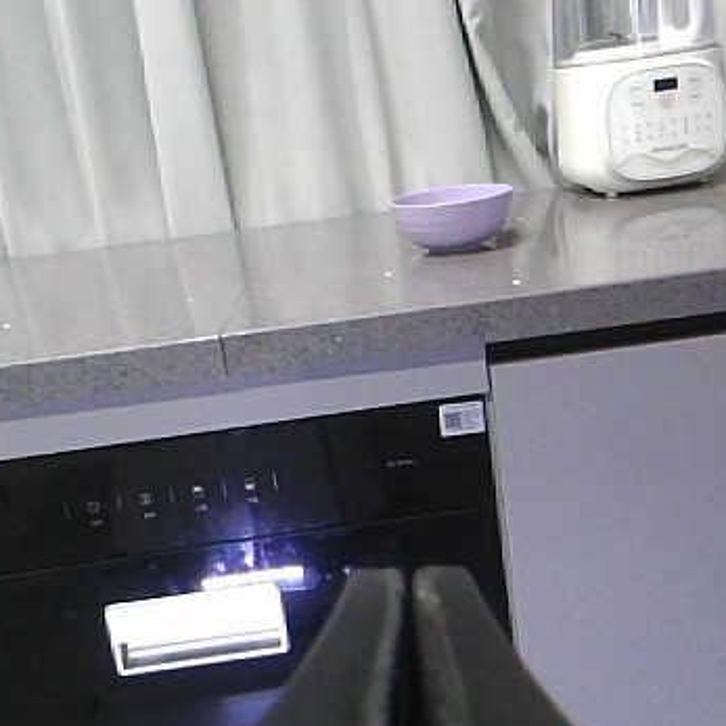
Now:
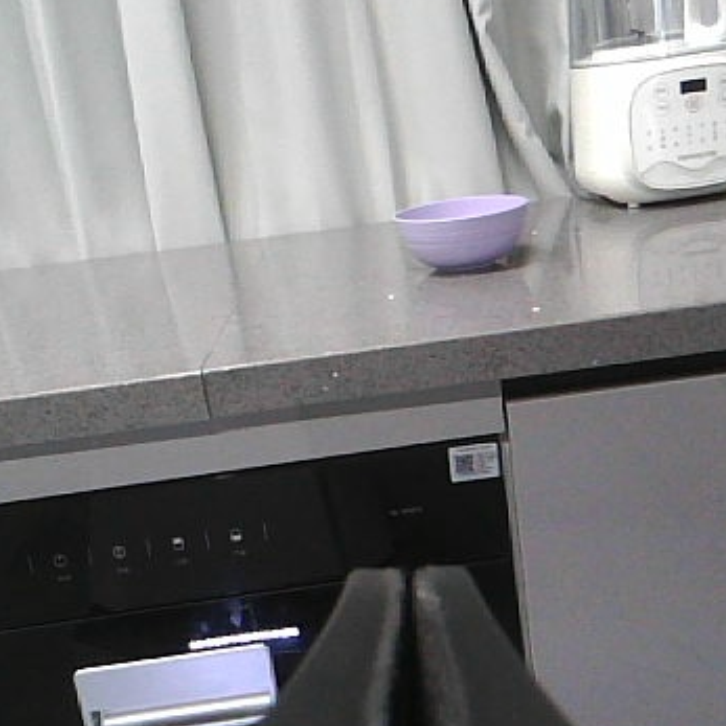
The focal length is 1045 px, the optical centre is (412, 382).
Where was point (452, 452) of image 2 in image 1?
[442, 410]
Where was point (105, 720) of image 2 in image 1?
[132, 652]
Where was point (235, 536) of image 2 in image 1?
[249, 485]
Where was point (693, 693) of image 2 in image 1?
[660, 629]
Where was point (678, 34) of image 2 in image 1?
[653, 37]
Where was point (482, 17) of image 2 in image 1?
[472, 21]
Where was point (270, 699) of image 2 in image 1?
[281, 636]
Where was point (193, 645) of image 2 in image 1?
[211, 584]
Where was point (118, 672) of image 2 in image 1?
[143, 608]
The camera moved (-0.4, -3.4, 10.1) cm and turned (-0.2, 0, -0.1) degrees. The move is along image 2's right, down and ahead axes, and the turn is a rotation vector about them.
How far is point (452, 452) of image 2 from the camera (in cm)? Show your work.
Match in image 1: (442, 410)
Lens distortion: small
Corrected for the turn = (442, 410) rotated by (0.2, 0, 0.1) degrees = (442, 406)
Disparity in y = 406 - 452 = -46 px
Pixels from centre = 406 - 382 = 24 px
Depth = (focal length * move down - pixels from centre * move ahead) / disparity = (1045 * (-3.4) - 24 * 10.1) / (-46) = (-3553 - 242.4) / (-46) = -3795.4 / (-46) = 82.5 cm
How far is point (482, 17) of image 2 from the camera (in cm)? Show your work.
Match in image 1: (472, 21)
Lens distortion: small
Corrected for the turn = (472, 21) rotated by (0.2, 0, 0.1) degrees = (473, 17)
Disparity in x = 473 - 482 = -9 px, too small to triangulate
Depth: about 133.6 cm
